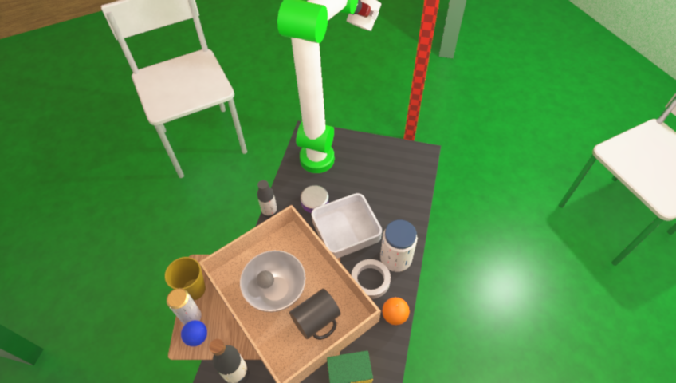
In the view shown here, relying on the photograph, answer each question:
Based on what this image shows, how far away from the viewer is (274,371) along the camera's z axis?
1180mm

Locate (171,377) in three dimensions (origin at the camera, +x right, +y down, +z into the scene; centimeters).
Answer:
(-72.1, 80.8, 206.2)

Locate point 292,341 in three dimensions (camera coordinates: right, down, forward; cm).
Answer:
(-11.8, 38.6, 122.1)

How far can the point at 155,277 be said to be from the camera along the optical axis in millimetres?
2334

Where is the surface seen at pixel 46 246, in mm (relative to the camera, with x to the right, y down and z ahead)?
(-1496, 284, 2439)

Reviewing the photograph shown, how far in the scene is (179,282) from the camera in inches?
50.71

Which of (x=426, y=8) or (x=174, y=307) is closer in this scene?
(x=174, y=307)

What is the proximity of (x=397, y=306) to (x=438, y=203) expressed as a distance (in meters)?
1.42

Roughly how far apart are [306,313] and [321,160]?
53.7cm

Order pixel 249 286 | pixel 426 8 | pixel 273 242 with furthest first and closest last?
pixel 426 8
pixel 273 242
pixel 249 286

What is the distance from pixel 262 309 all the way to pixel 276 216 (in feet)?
0.89

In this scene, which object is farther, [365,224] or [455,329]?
[455,329]

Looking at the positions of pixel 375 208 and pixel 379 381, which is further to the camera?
pixel 375 208

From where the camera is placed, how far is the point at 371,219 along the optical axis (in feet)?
4.64

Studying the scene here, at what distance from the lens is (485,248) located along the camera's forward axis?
2.40 meters

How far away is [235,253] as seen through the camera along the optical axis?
1.35 m

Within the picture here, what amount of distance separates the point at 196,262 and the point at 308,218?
1.173 feet

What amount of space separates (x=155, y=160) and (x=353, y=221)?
1.75 metres

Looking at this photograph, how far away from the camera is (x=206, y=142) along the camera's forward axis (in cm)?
282.7

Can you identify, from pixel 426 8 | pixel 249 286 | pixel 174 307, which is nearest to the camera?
pixel 174 307

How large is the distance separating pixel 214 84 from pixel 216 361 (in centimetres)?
172.5

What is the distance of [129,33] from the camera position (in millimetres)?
2330

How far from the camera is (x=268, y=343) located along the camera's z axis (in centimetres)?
122.0
